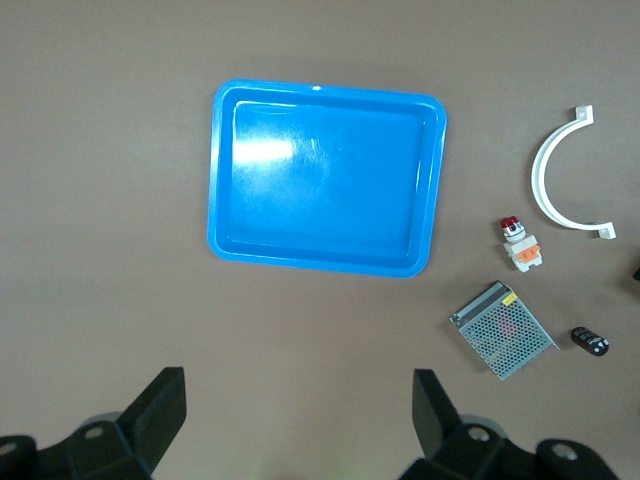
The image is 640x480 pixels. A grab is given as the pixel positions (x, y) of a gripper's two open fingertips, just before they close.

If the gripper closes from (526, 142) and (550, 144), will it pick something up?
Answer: No

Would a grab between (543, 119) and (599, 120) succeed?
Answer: No

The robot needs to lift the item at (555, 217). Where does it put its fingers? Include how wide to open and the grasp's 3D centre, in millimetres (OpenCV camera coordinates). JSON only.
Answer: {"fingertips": [[523, 189], [546, 184]], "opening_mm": 34, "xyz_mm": [316, -86, 574]}

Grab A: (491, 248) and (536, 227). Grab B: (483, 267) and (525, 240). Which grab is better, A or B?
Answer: A

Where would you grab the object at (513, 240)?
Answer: [[497, 252], [533, 231]]

